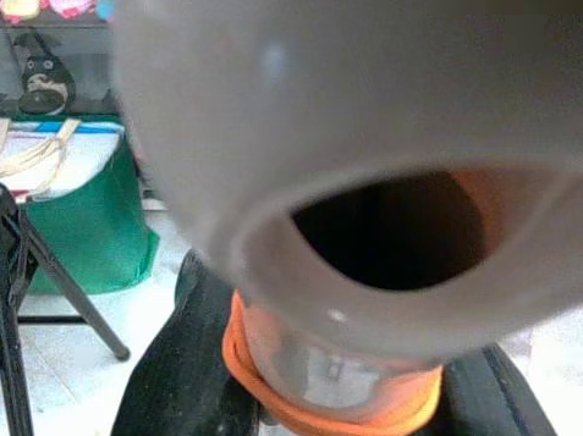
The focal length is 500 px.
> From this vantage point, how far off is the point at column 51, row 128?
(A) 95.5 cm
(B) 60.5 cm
A
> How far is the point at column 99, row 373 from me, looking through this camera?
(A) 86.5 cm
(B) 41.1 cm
A
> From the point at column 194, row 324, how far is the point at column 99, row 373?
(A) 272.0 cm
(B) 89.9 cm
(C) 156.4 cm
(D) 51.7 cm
B
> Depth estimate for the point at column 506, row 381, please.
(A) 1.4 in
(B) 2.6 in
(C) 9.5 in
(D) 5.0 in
B
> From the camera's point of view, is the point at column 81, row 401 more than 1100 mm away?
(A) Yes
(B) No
B
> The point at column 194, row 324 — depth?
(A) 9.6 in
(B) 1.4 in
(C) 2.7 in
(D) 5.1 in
C
